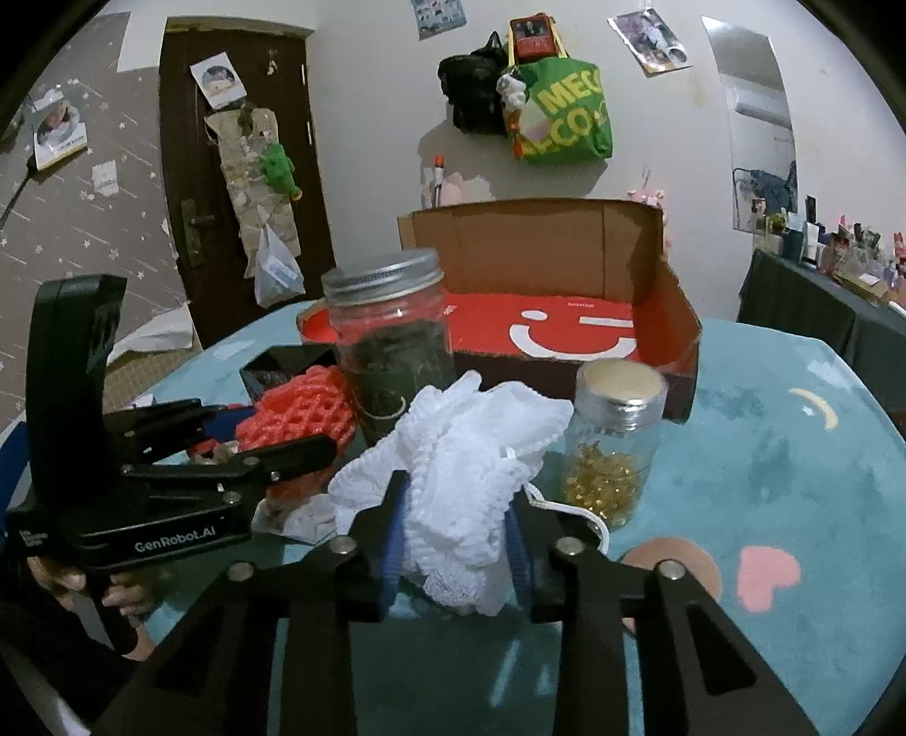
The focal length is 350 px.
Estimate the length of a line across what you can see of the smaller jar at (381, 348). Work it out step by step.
Actual span: about 5.4 cm
Edge pixels: (338, 358), (449, 334)
Span in the image = sqrt((449 - 338)^2 + (358 - 334)^2) = 114 px
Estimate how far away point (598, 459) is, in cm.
13.7
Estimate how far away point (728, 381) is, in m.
0.242
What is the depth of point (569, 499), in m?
0.162
